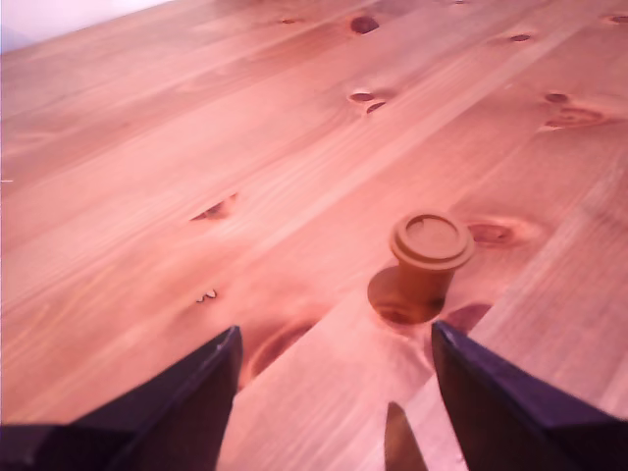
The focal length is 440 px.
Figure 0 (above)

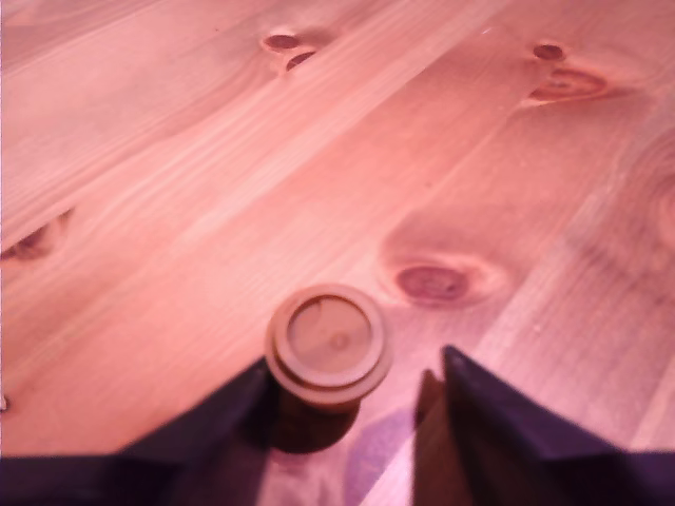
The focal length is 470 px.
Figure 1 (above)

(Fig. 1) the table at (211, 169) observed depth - 0.182 m.
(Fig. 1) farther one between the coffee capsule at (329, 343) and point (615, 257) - Point (615, 257).
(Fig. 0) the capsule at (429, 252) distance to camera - 0.159 m.
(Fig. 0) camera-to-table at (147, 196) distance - 0.240 m.
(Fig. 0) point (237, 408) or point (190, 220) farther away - Point (190, 220).
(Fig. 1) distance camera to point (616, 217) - 0.172 m.
